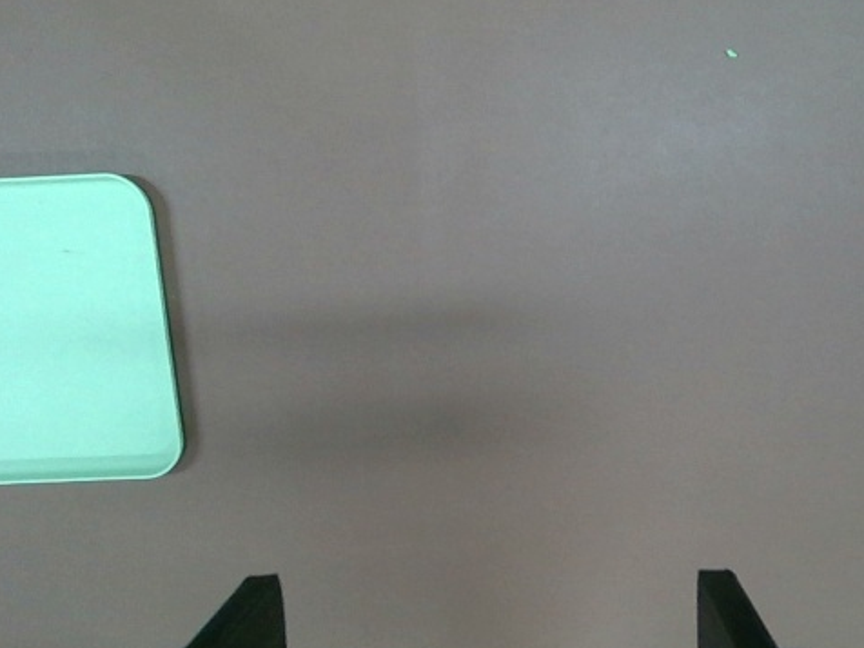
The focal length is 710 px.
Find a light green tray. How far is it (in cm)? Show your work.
Position in the image: (64, 367)
Endpoints: (57, 176), (68, 480)
Size in pixels = sqrt((68 - 57)^2 + (480 - 176)^2) = 304 px
Physical size: about 27.1 cm
Distance = focal length * physical size / size in pixels = 710 * 27.1 / 304 = 63.3 cm
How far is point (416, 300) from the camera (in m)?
0.598
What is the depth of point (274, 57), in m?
0.563
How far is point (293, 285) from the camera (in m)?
0.597
